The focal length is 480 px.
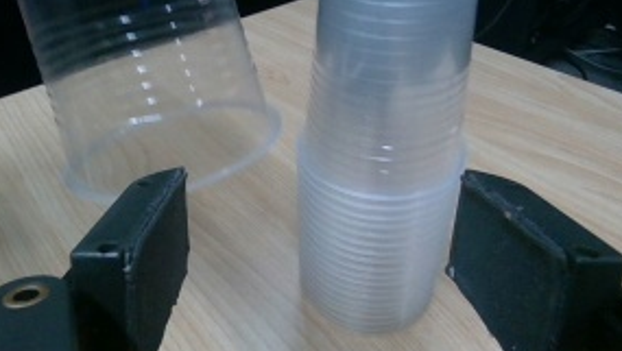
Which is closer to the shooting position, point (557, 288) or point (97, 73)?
point (557, 288)

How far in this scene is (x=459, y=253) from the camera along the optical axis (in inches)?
4.01

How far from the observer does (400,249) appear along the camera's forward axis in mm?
197

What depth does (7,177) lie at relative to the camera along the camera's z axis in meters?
0.33

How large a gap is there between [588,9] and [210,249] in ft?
5.89

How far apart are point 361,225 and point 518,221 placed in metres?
0.11

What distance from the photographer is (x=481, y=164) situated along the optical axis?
1.127ft

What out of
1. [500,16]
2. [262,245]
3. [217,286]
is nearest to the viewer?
[217,286]

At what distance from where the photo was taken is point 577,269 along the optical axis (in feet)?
0.23

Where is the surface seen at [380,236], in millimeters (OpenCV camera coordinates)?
(27, 24, 191)

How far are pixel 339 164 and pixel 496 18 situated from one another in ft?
4.45

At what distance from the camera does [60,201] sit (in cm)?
30.9

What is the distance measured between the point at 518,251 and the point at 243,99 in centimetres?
8.8

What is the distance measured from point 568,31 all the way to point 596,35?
0.532ft

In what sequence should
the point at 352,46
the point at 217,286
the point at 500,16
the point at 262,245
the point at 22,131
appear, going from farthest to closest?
the point at 500,16, the point at 22,131, the point at 262,245, the point at 217,286, the point at 352,46

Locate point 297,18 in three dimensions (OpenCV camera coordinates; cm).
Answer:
(-1.7, -18.4, 55.8)

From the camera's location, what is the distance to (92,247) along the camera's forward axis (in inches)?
2.65

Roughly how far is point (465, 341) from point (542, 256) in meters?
0.18

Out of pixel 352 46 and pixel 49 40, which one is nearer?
pixel 49 40

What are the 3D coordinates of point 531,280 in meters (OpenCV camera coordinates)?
(0.035, 0.017, 0.078)

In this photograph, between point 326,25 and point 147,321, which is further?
point 326,25

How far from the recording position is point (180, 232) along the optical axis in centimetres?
9.3

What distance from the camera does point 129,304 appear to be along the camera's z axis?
0.222ft
